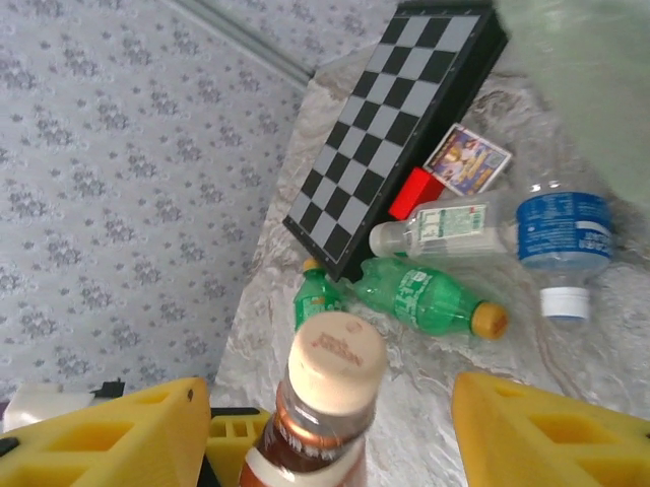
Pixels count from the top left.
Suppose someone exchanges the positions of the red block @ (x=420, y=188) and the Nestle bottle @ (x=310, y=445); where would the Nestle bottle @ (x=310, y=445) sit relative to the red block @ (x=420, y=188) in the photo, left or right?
right
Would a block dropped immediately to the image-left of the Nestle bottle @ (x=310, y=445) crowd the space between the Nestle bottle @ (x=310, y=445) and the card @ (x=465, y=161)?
no
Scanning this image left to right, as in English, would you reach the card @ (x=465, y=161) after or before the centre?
after
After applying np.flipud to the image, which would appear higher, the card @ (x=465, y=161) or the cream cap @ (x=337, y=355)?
the cream cap
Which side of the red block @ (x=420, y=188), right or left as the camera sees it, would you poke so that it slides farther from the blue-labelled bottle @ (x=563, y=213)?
right
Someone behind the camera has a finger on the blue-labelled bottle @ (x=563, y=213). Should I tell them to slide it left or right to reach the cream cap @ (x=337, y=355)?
left
